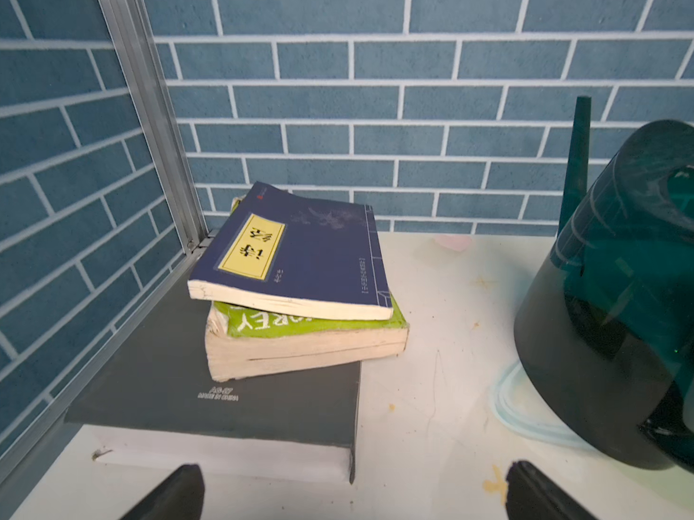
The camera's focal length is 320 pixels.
- How much distance separates the camera from the spot at pixel 170,72, in m? No need to be exact.
- 0.43 meters, roughly.
- Which is the far one, the spot at pixel 470,453 or the spot at pixel 583,77?
- Farther: the spot at pixel 583,77
- What's the z-distance of the spot at pixel 576,245 from the camera, in m? No need to be exact.
- It's about 0.22 meters away.
- Tell me the distance from the camera to the spot at pixel 384,372. Measure in m. No need to be exact.
- About 0.25 meters.
- Please compute the straight-line distance between the spot at pixel 576,245 and the spot at pixel 170,72. Measure in m. No need to be exact.
- Around 0.48 meters, point to point.
- Could you estimate how far the spot at pixel 386,442 is from the camera, in m? No need to be exact.
- That's 0.21 meters.
- Find the distance between the spot at pixel 625,424 and the camera. Measure in m. No need to be exact.
- That's 0.18 meters.
